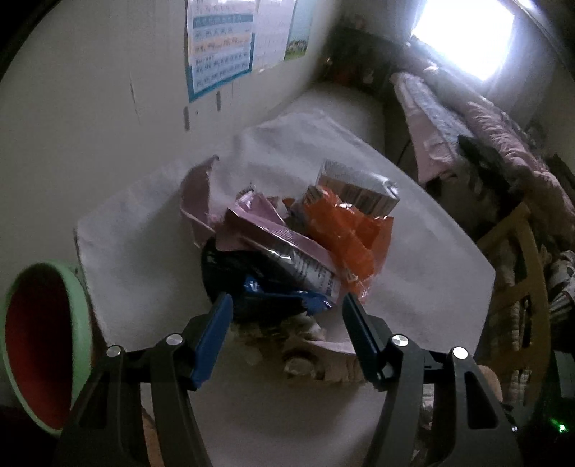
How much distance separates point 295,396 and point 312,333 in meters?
0.07

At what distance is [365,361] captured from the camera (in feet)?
0.24

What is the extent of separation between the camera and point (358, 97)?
1675 mm

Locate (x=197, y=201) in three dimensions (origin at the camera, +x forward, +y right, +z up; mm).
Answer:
(229, -99, 46)

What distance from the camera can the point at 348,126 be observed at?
4.249ft

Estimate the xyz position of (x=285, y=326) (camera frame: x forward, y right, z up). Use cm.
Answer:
(16.3, -0.1, -6.4)

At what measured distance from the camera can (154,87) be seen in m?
0.37

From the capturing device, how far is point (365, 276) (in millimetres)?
205

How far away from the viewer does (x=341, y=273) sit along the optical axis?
0.20 metres

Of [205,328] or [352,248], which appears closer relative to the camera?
[205,328]

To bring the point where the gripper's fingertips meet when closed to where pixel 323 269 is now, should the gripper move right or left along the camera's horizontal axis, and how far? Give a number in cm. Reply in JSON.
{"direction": "right", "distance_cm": 3.1}

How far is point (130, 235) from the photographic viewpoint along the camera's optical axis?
0.23 metres

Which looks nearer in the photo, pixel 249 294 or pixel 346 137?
pixel 249 294

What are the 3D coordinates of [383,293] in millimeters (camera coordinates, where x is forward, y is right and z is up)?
(241, 115, -60)

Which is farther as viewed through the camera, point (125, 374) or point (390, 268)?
point (390, 268)

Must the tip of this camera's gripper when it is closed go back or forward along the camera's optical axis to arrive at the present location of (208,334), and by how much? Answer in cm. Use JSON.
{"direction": "back", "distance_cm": 5.2}

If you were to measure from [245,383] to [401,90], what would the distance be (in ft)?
5.14

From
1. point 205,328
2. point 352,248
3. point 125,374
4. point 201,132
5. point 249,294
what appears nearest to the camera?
point 125,374

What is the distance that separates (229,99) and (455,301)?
0.92 meters

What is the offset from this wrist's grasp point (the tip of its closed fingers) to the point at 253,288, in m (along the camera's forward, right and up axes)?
(0.026, -0.024, 0.002)

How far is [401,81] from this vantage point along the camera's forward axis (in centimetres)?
110.4

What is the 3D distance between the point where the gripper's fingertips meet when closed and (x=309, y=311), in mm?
47

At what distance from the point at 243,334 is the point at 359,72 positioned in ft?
8.22

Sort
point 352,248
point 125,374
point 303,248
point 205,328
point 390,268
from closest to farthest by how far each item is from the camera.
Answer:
point 125,374 → point 205,328 → point 303,248 → point 352,248 → point 390,268

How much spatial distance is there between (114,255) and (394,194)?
362mm

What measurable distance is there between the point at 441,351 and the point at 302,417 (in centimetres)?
19.2

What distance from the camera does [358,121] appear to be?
1373 millimetres
